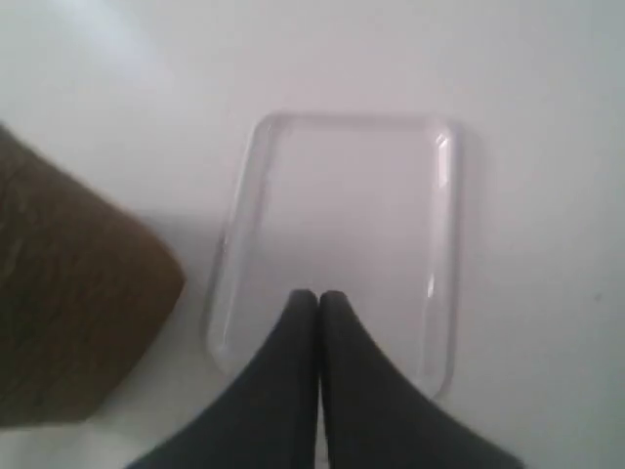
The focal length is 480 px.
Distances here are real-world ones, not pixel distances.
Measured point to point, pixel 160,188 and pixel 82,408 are 222 millimeters apart.
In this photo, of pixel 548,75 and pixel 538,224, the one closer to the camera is pixel 538,224.
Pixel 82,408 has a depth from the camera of 372 millimeters.
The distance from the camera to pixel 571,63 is 467 millimeters.
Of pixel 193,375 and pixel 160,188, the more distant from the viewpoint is pixel 160,188.
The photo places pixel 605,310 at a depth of 364 millimeters.
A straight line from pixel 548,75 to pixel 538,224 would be 159 millimeters long.
